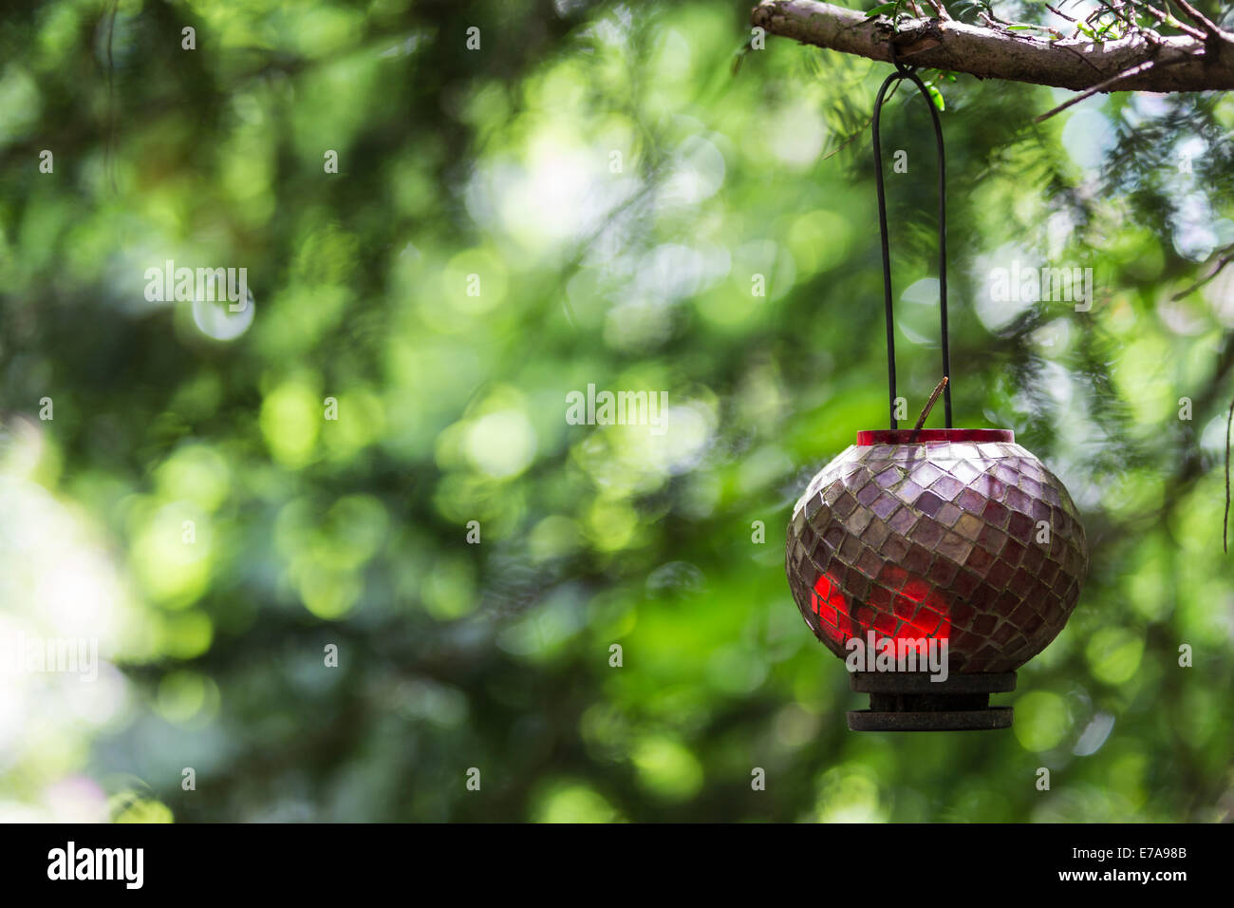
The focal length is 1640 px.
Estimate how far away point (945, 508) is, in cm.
69.3
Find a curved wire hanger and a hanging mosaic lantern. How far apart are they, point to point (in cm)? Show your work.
Curved wire hanger: at (881, 225), depth ≈ 78.0 cm
Hanging mosaic lantern: at (934, 546), depth ≈ 69.0 cm
Offset across the image ≈ 14.8 cm
Depth offset = 78.0 − 69.0 = 9.0 cm
Distance = √(offset across the image² + depth offset²) = √(14.8² + 9.0²) = 17.3 cm
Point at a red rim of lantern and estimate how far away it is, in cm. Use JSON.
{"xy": [930, 435], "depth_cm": 72.3}
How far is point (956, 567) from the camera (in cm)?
68.9
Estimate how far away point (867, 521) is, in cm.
70.2
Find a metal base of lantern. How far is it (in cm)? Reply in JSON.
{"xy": [930, 702], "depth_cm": 71.2}
